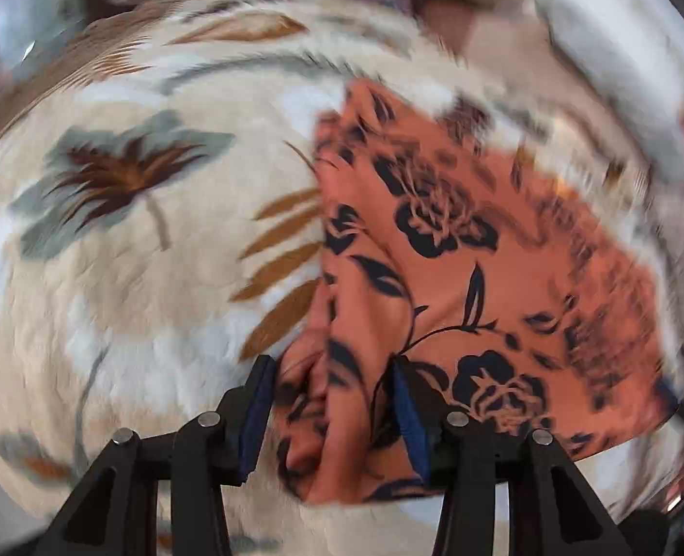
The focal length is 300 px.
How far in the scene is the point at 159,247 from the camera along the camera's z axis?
12.7 cm

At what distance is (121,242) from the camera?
0.121 metres

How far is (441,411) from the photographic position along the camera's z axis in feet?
0.259

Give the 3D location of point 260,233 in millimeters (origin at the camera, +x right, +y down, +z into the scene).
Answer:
(-41, -23, 147)

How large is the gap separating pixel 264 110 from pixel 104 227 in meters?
0.140

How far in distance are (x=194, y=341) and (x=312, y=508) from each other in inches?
3.49

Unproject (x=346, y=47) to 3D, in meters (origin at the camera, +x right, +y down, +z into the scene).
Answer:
(0.009, -0.285, 0.285)

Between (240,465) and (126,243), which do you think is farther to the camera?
(126,243)

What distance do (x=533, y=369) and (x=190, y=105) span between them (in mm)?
289

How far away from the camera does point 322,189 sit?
0.155 m

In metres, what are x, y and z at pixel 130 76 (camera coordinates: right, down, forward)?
(-0.203, -0.201, 0.184)

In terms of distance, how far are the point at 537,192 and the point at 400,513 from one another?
0.891 feet

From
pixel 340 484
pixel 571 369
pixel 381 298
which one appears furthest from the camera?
pixel 571 369

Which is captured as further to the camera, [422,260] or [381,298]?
[422,260]

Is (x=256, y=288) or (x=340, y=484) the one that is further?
(x=256, y=288)

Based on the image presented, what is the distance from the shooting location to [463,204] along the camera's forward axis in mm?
170

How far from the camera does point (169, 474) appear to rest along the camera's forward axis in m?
0.058

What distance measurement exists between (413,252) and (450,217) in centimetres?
4.0

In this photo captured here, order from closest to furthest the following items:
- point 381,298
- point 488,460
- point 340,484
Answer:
point 488,460
point 340,484
point 381,298

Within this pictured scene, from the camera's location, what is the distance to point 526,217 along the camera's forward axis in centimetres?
19.3

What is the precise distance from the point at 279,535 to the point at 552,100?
30.21 inches

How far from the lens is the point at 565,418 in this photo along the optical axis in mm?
119

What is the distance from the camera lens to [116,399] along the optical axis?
93mm
